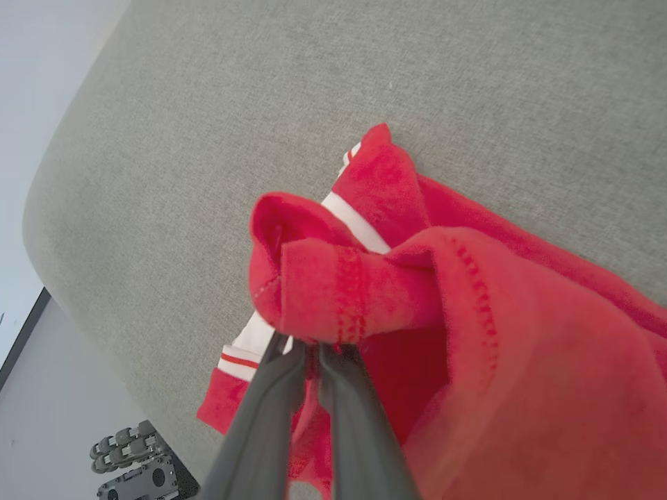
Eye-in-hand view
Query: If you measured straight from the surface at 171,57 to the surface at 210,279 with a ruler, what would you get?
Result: ~23.2 cm
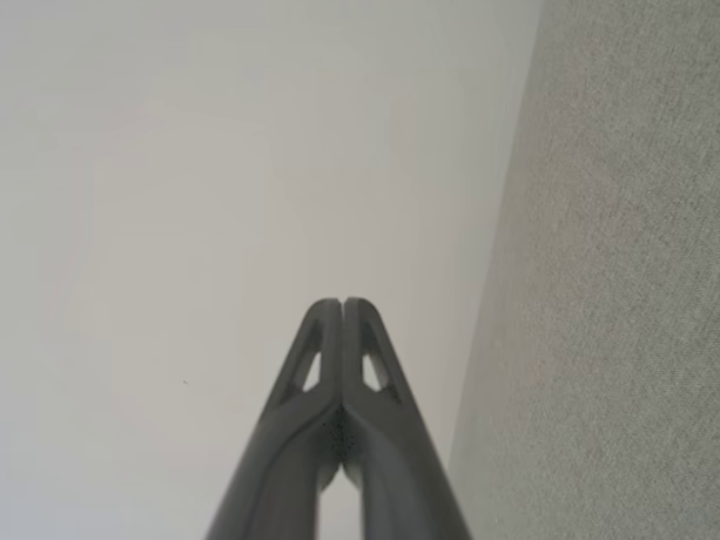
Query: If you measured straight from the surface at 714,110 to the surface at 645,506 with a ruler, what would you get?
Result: ~15.1 cm
